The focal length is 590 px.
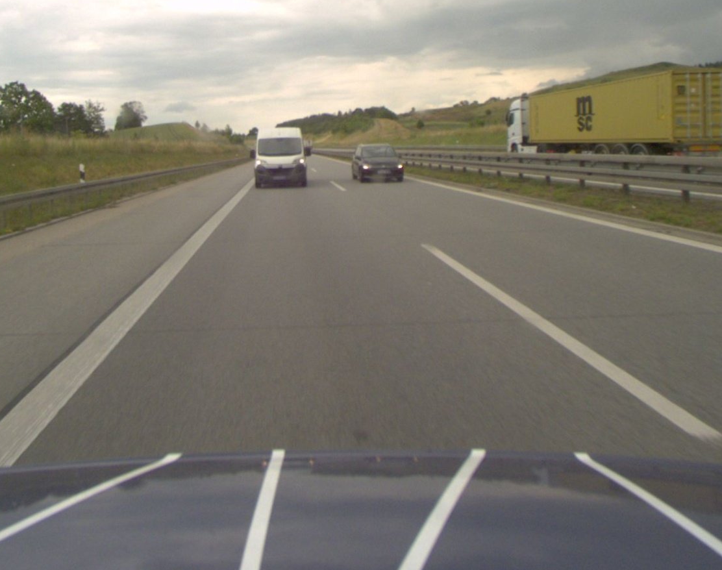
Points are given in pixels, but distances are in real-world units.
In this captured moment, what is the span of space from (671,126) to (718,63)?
3.14 meters

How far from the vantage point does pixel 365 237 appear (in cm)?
1078

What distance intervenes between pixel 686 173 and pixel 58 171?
1912 centimetres

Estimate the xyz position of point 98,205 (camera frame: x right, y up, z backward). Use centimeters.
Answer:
(-810, 234, -1712)

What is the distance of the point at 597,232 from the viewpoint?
11.1 meters

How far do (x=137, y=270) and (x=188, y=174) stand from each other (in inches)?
1217

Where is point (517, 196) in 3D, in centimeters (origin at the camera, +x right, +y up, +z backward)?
(440, 264, -1777)

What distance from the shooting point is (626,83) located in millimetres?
24439

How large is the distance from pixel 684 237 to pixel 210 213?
402 inches

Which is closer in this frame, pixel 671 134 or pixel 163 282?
pixel 163 282

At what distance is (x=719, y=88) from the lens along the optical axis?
19.7 metres

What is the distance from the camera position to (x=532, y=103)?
33.1 meters

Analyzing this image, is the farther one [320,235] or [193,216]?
[193,216]

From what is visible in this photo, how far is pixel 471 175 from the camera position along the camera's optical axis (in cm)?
2486

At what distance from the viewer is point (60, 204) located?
47.4ft

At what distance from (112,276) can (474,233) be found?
21.0ft

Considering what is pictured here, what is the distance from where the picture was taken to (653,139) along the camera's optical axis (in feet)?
76.5

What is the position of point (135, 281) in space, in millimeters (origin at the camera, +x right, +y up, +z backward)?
(-2961, 30, -7497)

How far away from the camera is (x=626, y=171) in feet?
48.8

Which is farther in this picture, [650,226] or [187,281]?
[650,226]

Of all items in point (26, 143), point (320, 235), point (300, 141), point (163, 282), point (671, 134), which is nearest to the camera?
point (163, 282)

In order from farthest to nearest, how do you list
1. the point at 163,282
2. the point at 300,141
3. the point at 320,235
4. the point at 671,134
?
the point at 300,141 > the point at 671,134 > the point at 320,235 > the point at 163,282

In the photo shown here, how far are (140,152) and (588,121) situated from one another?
25870 mm
